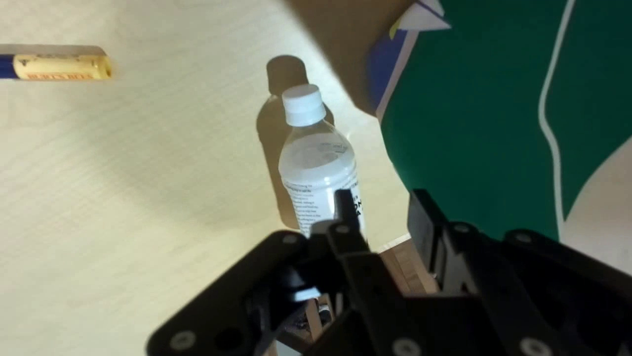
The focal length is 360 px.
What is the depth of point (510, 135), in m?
0.19
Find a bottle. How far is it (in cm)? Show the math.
Position in the image: (317, 161)
Edge pixels: (279, 164), (353, 154)
Apparent size = √((353 − 279)² + (164 − 154)²) = 75 px
Actual size ≈ 5.8 cm
Distance from the camera = focal length × actual size ÷ apparent size = 360 × 5.8 ÷ 75 = 27.8 cm
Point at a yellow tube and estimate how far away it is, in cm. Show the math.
Position in the image: (36, 67)
Edge pixels: (62, 55), (62, 80)
Apparent size = 80 − 55 = 25 px
Actual size ≈ 1.7 cm
Distance from the camera = focal length × actual size ÷ apparent size = 360 × 1.7 ÷ 25 = 24.5 cm
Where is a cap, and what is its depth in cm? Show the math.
Position in the image: (306, 112)
Edge pixels: (298, 85), (308, 125)
Apparent size = √((308 − 298)² + (125 − 85)²) = 41 px
Actual size ≈ 3.2 cm
Distance from the camera = focal length × actual size ÷ apparent size = 360 × 3.2 ÷ 41 = 28.1 cm
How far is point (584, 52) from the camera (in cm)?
15.7
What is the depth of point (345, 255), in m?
0.10
